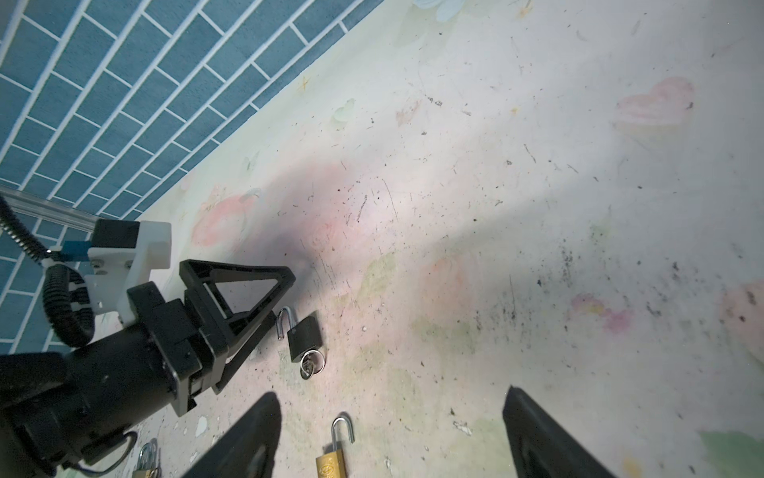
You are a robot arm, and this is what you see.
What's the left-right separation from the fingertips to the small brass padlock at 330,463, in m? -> I'd say 0.042 metres to the left.
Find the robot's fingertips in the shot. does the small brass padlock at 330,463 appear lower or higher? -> In the shot, the small brass padlock at 330,463 appears lower than the robot's fingertips.
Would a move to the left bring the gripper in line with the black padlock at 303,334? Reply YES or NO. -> YES
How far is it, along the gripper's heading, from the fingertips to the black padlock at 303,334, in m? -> Around 0.129 metres to go.
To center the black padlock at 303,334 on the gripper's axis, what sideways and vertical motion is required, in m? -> It's 0.076 metres to the left and 0.089 metres down in the gripper's frame.
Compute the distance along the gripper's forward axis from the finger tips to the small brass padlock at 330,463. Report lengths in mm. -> 50 millimetres ahead.
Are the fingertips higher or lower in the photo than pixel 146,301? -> The fingertips are lower in the photo.
